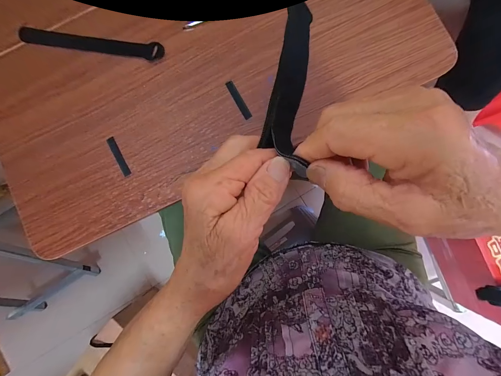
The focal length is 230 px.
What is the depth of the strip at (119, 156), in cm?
29.9
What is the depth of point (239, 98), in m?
0.297
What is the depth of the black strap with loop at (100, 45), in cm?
31.0
